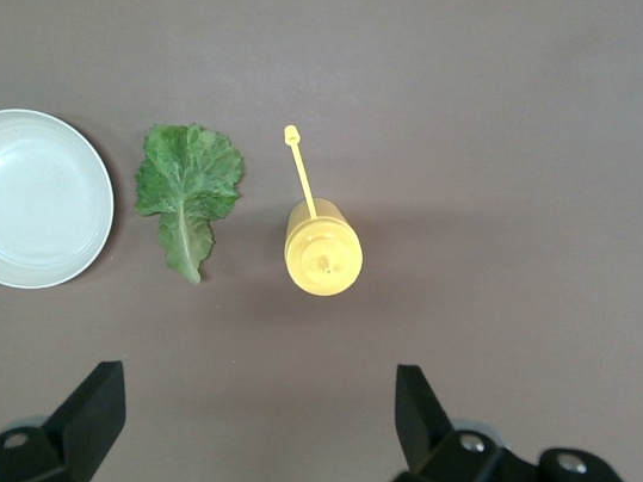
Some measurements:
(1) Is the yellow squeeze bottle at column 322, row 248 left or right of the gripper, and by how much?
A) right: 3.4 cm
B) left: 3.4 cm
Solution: A
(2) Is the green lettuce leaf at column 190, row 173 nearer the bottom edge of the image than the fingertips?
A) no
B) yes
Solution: A
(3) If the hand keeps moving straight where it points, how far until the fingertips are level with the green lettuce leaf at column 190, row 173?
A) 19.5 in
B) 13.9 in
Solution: B
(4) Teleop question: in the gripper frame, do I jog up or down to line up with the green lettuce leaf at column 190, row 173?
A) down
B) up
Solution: B
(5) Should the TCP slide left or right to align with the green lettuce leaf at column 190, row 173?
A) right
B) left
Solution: B
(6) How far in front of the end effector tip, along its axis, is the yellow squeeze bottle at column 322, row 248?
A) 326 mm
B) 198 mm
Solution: B
